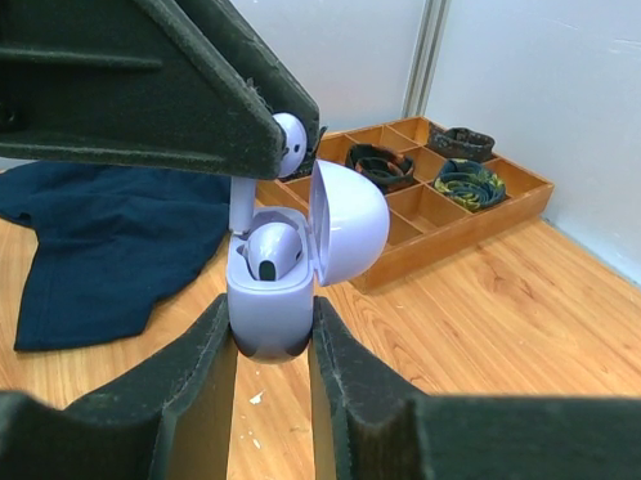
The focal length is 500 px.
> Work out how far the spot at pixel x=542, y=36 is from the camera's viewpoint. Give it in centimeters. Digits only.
70.6
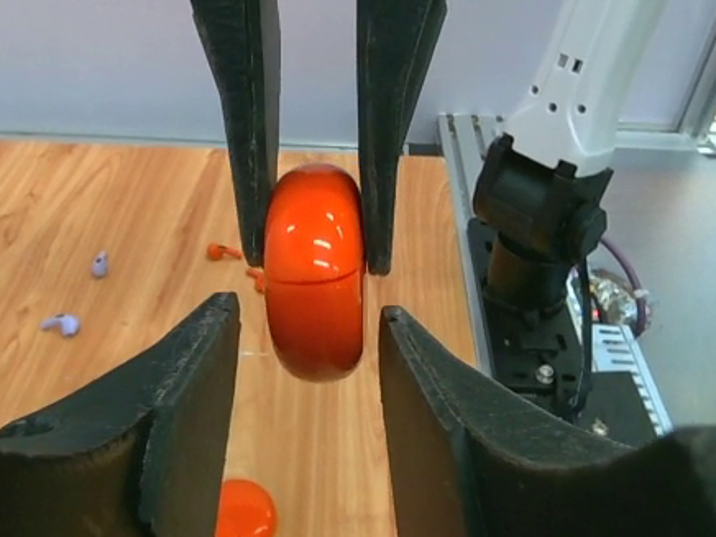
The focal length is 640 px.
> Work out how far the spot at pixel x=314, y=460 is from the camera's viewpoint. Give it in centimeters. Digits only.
43.3
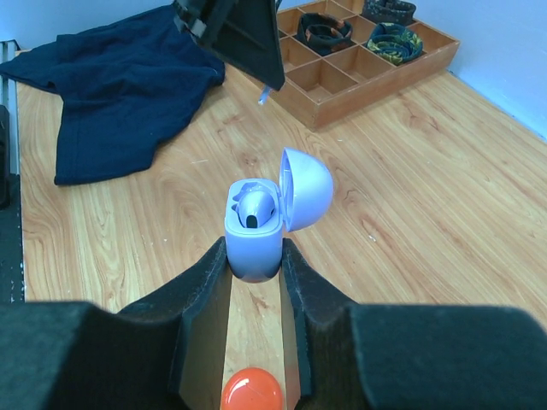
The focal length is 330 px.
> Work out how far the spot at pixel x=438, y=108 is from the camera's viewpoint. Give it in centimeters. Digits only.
54.1
